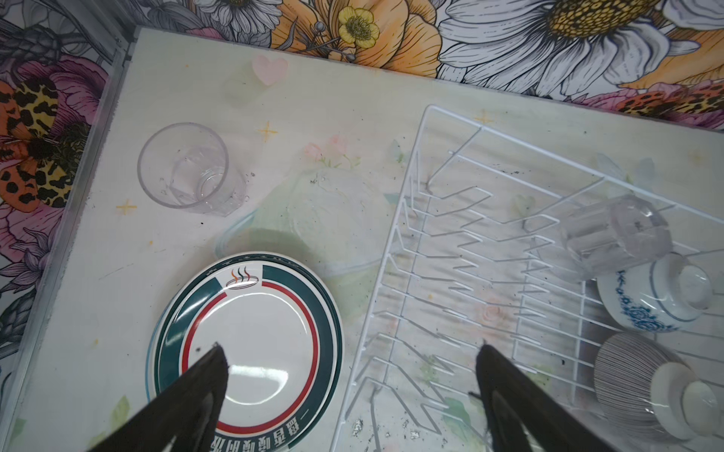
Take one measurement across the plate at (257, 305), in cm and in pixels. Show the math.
Actual span ≈ 19.7 cm
Edges: (177, 293), (324, 411)
Span in pixels = √((324 - 177)² + (411 - 293)²) = 189 px
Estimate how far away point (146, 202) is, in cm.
32.4
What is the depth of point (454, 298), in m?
0.339
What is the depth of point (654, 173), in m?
0.410
